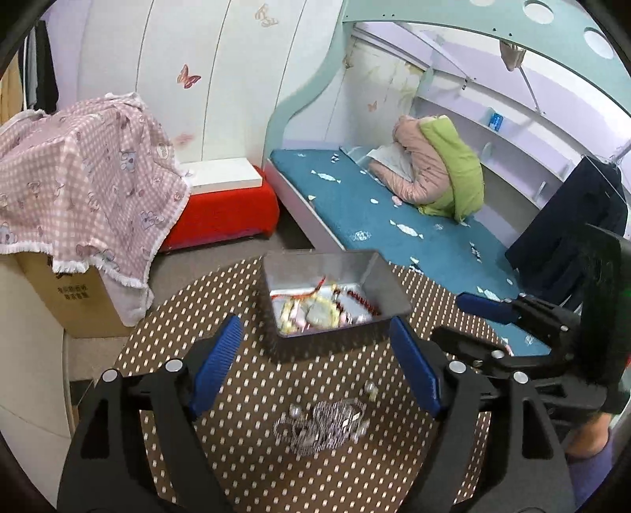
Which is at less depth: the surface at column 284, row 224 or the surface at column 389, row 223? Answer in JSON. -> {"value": "surface at column 389, row 223"}
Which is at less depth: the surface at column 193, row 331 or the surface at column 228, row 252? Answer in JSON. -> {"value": "surface at column 193, row 331"}
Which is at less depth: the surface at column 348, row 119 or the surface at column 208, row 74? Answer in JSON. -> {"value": "surface at column 208, row 74"}
